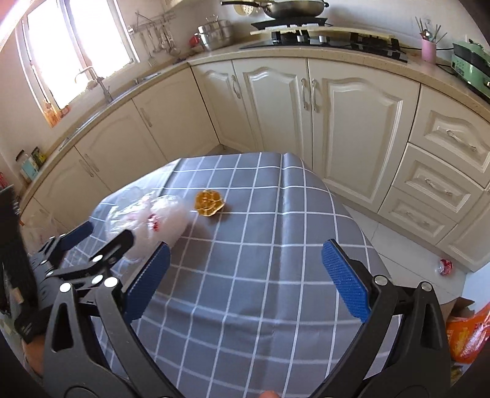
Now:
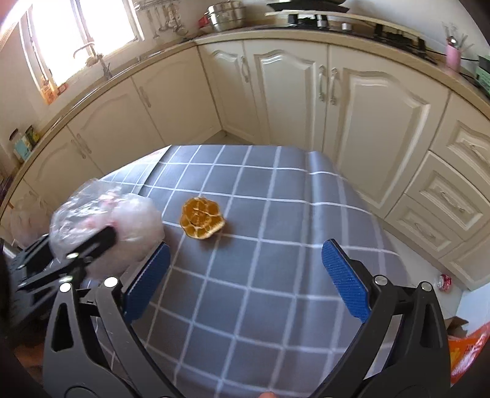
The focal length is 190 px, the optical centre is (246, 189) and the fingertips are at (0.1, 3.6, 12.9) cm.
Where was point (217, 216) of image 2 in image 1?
[219, 201]
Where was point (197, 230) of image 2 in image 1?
[206, 211]
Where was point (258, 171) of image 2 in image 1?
[246, 171]
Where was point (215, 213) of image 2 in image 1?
[218, 199]
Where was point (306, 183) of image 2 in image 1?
[280, 176]
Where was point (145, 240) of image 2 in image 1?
[172, 231]
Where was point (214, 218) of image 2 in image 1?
[217, 202]
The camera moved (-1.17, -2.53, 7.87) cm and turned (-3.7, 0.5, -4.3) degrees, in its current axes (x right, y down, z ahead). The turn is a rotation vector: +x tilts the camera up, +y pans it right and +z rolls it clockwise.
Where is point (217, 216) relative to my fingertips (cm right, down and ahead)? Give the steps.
In image 1: (219, 201)
Lens distortion: small
Corrected for the turn = (219, 201) rotated by (3.7, -0.5, 4.3) degrees = (217, 187)
Parallax in y = 187 - 216 = -29 px
Pixels from centre = 187 - 189 = -2 px
Depth = (focal length * move down - pixels from centre * move ahead) / parallax = (190 * (-2.53) - (-2) * 7.87) / (-29) = (-480.7 - (-15.74)) / (-29) = -464.96 / (-29) = 16.0 cm
Right of the camera = (x - centre x) * depth / focal length = (217 - 246) * 16.0 / 190 = -2.4 cm
Down from the camera = (y - centre y) * depth / focal length = (216 - 189) * 16.0 / 190 = 2.3 cm
From the fingertips = (right, down, depth) - fingertips = (-2.4, 2.3, 16.0) - (0.1, 3.6, 12.9) = (-2.5, -1.3, 3.1) cm
Is that point where the fingertips would close? no
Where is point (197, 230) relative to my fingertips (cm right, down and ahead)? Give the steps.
In image 1: (206, 211)
Lens distortion: small
Corrected for the turn = (206, 211) rotated by (3.7, -0.5, 4.3) degrees = (203, 196)
Parallax in y = 196 - 230 = -34 px
Pixels from centre = 196 - 189 = 7 px
Depth = (focal length * move down - pixels from centre * move ahead) / parallax = (190 * (-2.53) - 7 * 7.87) / (-34) = (-480.7 - 55.09) / (-34) = -535.79 / (-34) = 15.8 cm
Right of the camera ~ -4.3 cm
Down from the camera ~ 3.6 cm
From the fingertips = (right, down, depth) - fingertips = (-4.3, 3.6, 15.8) - (0.1, 3.6, 12.9) = (-4.4, 0.0, 2.9) cm
Is that point where the fingertips would close? no
